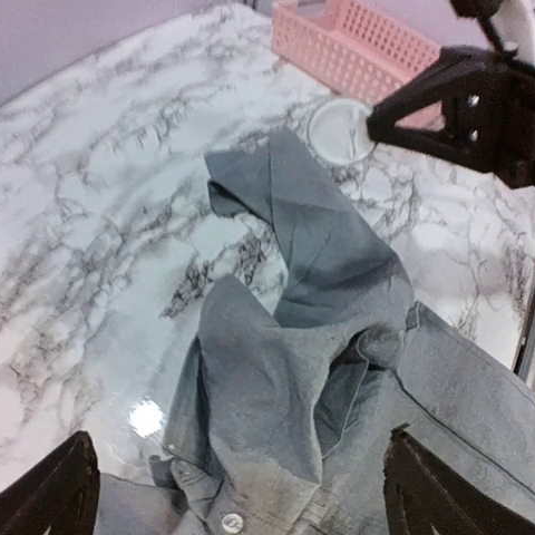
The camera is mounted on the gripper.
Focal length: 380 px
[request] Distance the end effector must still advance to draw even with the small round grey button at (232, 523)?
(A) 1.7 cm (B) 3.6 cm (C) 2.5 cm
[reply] B
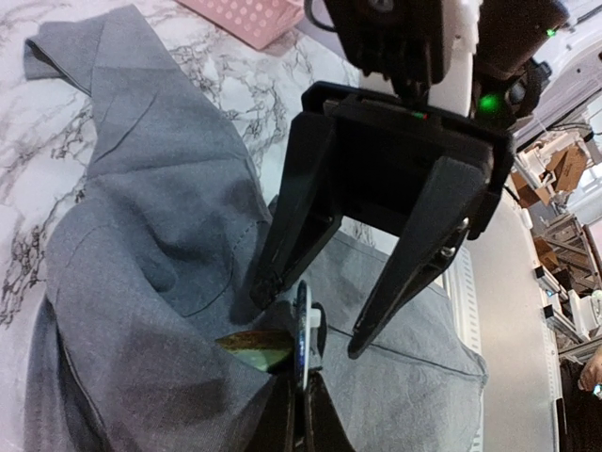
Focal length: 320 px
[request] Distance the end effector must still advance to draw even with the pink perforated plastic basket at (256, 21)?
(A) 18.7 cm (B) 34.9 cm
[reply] B
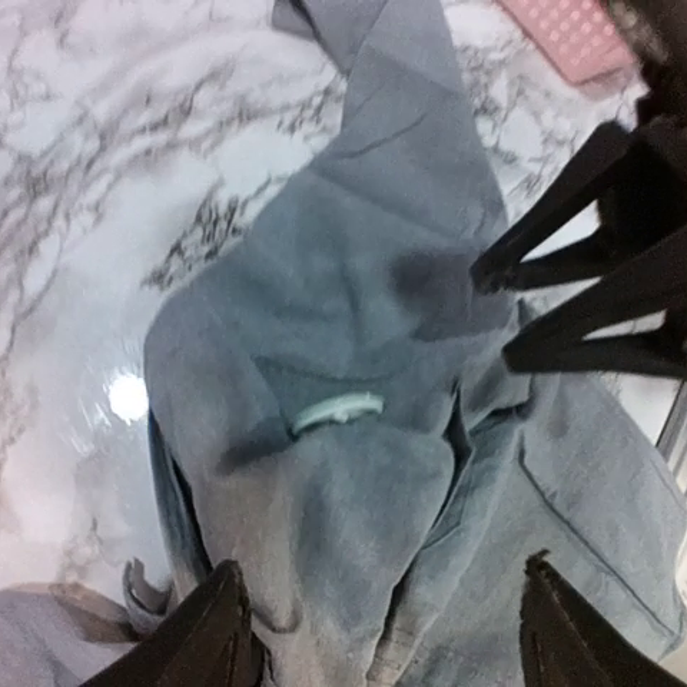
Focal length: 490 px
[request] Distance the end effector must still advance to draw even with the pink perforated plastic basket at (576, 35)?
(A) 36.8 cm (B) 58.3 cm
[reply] A
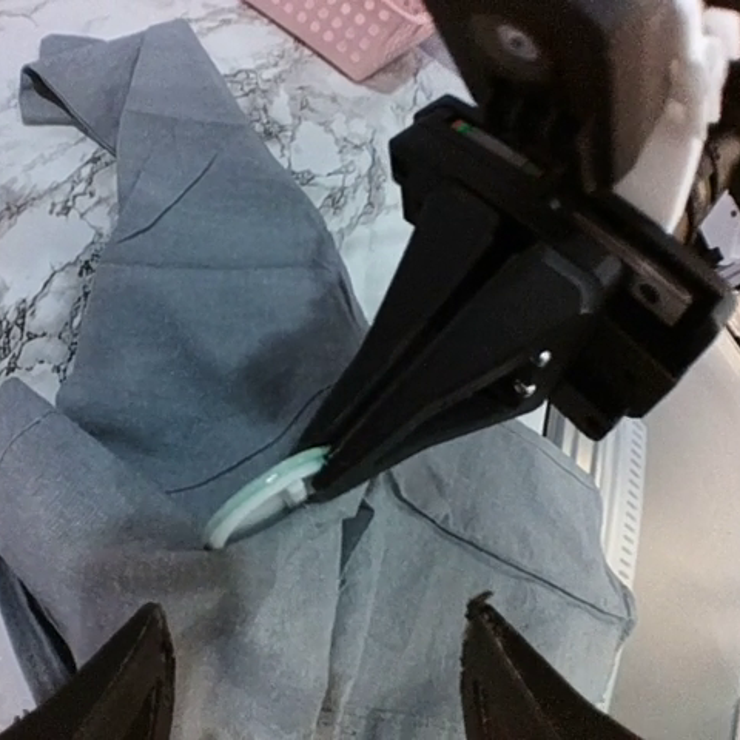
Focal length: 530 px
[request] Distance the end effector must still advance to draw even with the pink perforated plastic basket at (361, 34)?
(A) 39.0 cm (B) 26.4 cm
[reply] A
